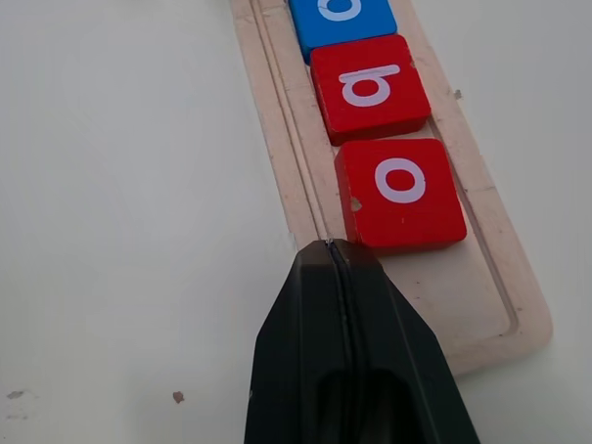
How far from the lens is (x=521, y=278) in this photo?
0.393 feet

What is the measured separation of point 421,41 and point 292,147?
65 mm

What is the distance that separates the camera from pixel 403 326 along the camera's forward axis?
66 millimetres

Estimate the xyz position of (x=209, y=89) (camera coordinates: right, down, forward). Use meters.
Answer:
(-0.031, -0.048, 0.139)

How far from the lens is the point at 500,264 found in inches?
4.72

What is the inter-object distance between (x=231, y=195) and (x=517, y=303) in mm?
95

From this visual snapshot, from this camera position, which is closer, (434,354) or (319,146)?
(434,354)

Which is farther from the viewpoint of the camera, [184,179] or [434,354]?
[184,179]

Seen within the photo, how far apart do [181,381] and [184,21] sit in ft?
0.425

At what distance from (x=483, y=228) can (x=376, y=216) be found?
0.038 meters

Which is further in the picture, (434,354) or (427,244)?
(427,244)

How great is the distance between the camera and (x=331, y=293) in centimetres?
7.0

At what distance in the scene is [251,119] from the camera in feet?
0.444

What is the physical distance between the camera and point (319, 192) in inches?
4.86

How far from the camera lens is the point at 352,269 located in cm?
7.4

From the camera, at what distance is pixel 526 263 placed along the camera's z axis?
121 millimetres

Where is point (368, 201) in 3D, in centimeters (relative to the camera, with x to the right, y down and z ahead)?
(2.1, -0.6, 11.2)

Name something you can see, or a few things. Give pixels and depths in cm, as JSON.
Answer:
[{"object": "wooden tray", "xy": [277, 158], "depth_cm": 12.7}]
